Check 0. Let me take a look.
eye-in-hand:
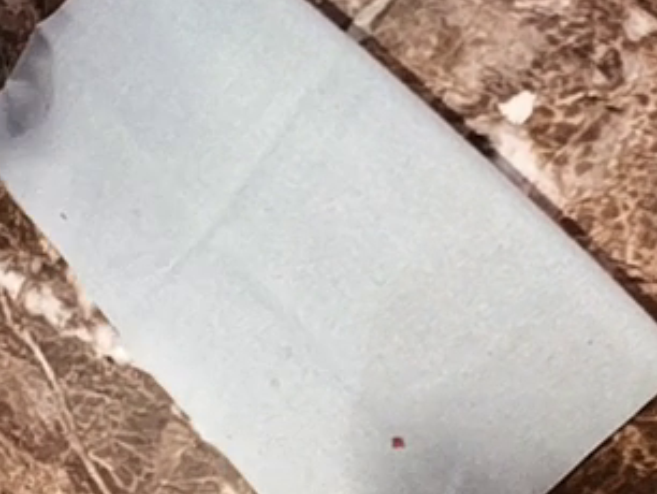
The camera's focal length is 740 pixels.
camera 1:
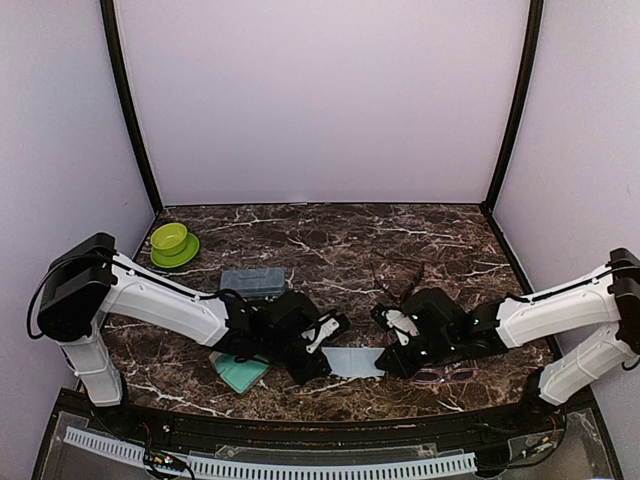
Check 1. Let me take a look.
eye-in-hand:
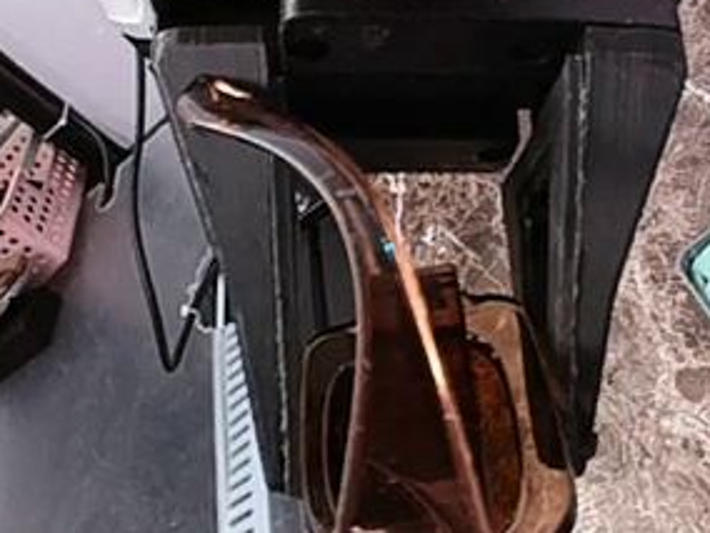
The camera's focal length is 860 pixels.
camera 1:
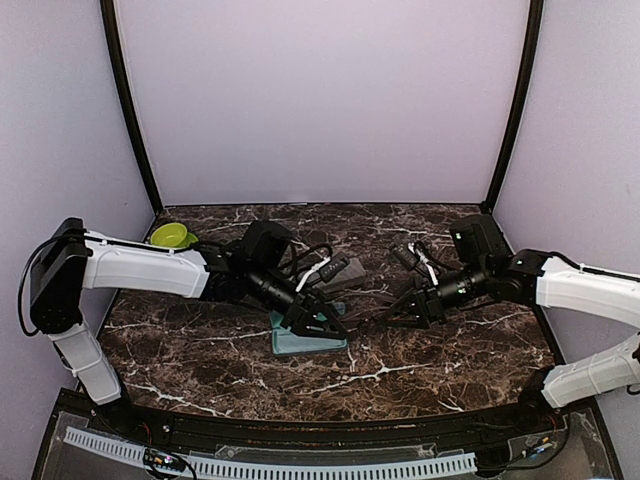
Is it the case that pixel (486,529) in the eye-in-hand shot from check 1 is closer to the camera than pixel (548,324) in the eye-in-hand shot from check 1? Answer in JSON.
{"estimate": true}
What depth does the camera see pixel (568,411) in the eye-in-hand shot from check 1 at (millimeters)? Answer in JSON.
{"estimate_mm": 142}
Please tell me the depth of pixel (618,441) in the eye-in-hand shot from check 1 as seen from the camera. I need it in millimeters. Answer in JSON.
{"estimate_mm": 312}
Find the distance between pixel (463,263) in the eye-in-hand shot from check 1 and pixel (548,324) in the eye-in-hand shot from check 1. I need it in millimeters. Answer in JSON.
{"estimate_mm": 281}
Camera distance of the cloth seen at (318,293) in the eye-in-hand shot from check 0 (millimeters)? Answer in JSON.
{"estimate_mm": 125}
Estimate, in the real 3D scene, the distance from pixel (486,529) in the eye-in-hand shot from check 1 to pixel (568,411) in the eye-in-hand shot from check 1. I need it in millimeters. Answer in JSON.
{"estimate_mm": 41}
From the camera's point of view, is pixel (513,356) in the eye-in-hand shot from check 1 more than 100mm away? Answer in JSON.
{"estimate": true}
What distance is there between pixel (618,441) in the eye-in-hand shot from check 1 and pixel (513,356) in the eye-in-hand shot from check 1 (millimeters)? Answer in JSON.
{"estimate_mm": 197}
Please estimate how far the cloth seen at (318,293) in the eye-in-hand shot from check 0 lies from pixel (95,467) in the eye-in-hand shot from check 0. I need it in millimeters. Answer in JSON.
{"estimate_mm": 61}
